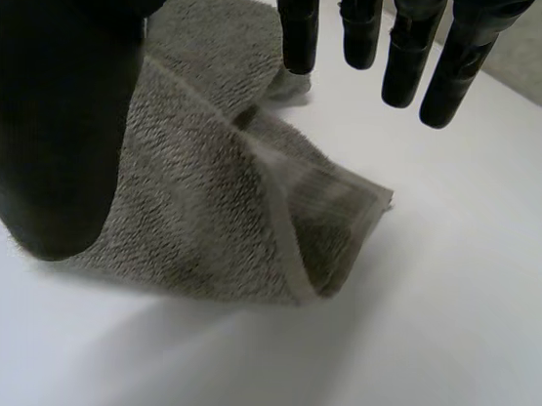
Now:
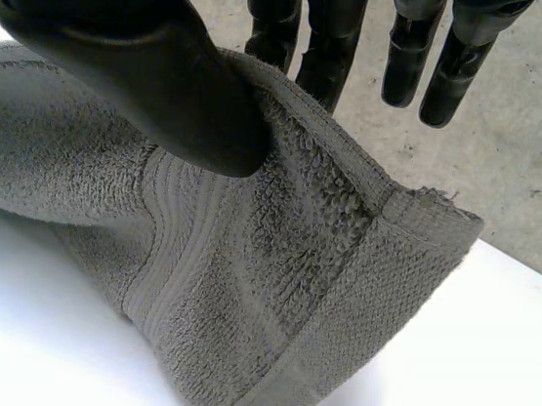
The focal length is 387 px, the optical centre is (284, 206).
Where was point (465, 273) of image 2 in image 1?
out of view
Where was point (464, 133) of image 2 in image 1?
out of view
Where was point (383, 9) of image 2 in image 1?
out of view
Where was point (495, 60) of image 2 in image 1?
out of view
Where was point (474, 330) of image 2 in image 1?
out of view
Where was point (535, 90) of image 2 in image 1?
out of view
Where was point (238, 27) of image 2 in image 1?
out of view
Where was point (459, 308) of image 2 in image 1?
out of view
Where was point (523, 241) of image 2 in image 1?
out of view
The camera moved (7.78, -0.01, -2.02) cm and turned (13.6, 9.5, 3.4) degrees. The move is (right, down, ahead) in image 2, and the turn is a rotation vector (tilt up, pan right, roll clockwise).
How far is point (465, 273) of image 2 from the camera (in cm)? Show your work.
In image 1: out of view, so can't triangulate
Depth ~ 51.0 cm
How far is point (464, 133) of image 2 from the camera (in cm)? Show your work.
In image 1: out of view, so can't triangulate
Depth ~ 61.9 cm
